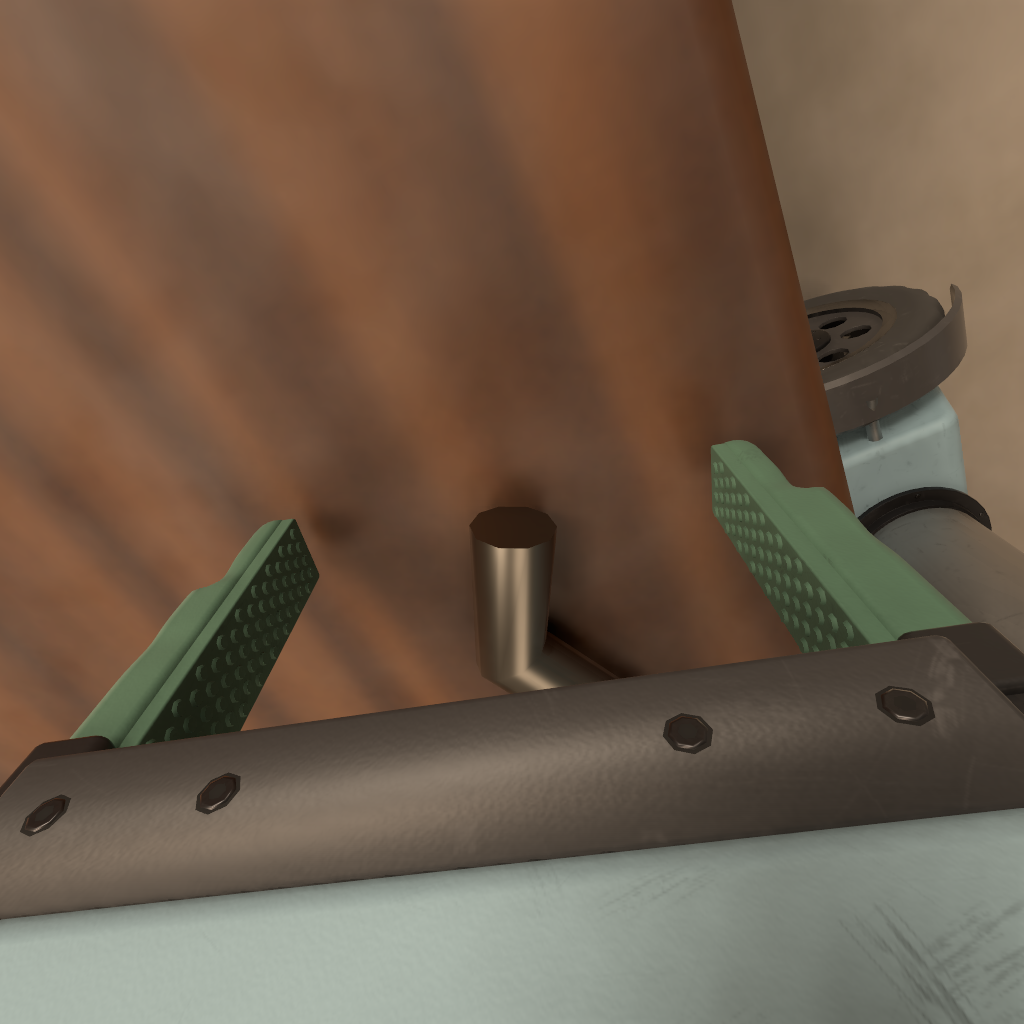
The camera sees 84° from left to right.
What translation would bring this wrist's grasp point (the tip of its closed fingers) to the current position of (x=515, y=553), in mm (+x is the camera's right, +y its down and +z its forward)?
(3, 10, -8)

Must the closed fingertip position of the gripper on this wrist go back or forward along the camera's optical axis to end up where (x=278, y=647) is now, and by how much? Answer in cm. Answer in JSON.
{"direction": "back", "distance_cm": 1.9}

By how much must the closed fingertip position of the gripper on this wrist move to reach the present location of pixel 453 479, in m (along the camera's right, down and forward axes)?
(-0.014, -0.010, 0.007)

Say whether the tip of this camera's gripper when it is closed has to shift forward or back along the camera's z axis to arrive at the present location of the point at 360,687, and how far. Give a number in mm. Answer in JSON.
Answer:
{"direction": "forward", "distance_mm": 46}

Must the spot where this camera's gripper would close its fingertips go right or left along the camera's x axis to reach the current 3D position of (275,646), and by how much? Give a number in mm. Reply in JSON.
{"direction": "left", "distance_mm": 53}

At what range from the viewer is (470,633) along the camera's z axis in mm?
187

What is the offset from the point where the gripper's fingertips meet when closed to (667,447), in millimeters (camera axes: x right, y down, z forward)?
(45, -18, 3)

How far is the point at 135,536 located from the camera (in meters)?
0.169

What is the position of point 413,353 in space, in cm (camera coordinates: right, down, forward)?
(-2.5, -4.0, 14.3)

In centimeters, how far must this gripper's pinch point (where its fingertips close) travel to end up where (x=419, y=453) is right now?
2.9

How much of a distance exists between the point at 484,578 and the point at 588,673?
0.051 m

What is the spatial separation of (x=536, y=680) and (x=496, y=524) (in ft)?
0.162

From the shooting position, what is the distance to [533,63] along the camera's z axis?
0.377 feet

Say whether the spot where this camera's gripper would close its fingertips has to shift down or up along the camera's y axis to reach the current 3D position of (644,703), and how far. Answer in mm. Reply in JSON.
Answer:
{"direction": "down", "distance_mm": 20}

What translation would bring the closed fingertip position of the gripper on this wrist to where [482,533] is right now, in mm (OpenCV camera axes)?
(-5, 5, -2)

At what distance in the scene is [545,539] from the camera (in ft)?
0.487

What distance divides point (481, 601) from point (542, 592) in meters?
0.017

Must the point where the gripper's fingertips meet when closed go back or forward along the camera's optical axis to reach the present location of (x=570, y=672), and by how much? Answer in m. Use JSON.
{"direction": "forward", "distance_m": 0.019}

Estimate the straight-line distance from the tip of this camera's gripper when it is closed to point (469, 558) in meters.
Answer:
0.026

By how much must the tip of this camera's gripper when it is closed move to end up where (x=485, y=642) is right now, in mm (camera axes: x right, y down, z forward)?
(-5, 37, 11)
